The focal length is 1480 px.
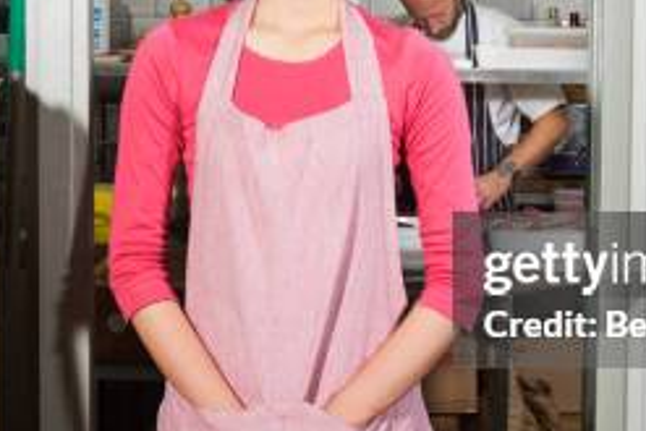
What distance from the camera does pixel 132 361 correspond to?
291 centimetres

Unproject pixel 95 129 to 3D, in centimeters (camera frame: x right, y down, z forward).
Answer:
(-35, -13, 224)

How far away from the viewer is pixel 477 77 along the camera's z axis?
9.70 feet

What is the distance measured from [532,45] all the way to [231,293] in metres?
1.27

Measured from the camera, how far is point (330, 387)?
1987 millimetres

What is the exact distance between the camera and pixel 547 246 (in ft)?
7.67

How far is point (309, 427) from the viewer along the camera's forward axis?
6.30 ft

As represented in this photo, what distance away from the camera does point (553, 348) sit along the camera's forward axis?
2.66 meters

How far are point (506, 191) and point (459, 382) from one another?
1.37 feet

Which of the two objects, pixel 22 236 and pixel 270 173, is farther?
pixel 22 236

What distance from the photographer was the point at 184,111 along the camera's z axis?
1.99 metres

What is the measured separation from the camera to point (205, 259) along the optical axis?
78.3 inches

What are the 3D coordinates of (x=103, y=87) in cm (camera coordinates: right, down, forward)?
(-41, -24, 274)

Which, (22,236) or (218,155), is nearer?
(218,155)

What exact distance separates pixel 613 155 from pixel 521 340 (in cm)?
66

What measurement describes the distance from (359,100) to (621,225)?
0.51 m

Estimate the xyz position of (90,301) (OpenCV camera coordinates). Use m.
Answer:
(-0.35, 0.13, 2.24)

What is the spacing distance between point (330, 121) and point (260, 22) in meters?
0.19

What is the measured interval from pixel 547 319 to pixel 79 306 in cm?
73

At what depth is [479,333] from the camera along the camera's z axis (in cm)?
256
